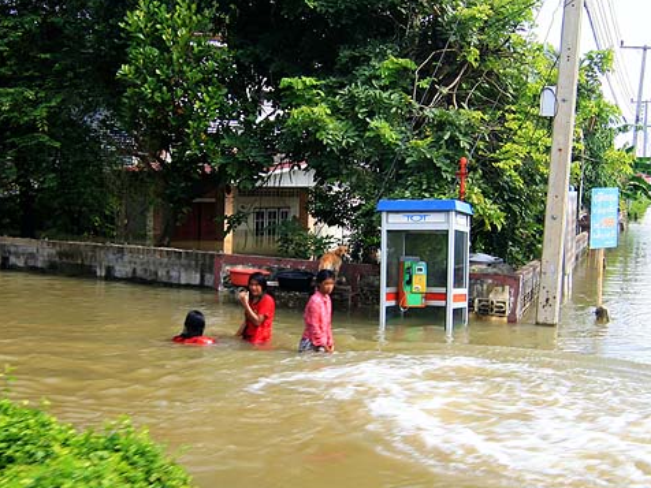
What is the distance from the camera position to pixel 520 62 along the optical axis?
17.7 meters

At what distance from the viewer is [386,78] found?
54.1 feet

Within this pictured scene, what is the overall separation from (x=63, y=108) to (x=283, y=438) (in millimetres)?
16864

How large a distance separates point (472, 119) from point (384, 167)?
1.84 m

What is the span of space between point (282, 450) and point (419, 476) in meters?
1.27

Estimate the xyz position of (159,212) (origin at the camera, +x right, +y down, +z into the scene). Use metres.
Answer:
(-5.40, -1.02, 28.17)

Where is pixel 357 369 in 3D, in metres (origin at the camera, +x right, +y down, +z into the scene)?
(0.40, 1.57, 10.76)

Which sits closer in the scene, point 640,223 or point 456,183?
point 456,183

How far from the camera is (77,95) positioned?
2219 cm

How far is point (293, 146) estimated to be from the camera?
1824cm

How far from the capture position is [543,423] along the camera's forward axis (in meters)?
8.46

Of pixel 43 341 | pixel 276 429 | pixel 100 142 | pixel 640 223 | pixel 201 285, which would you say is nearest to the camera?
pixel 276 429

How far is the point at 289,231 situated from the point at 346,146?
146 inches

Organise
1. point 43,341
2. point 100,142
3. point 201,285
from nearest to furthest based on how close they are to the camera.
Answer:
point 43,341, point 201,285, point 100,142

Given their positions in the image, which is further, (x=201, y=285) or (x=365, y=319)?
(x=201, y=285)

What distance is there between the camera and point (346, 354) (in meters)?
11.8

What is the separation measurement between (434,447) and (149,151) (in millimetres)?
15372

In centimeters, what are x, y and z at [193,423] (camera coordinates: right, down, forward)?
(-127, 173, 830)

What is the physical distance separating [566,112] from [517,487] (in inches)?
350

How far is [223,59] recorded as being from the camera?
62.2ft

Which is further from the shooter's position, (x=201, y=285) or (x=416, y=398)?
(x=201, y=285)

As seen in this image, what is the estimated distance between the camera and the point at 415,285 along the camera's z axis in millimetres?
14854

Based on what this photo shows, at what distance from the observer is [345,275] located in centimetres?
1697
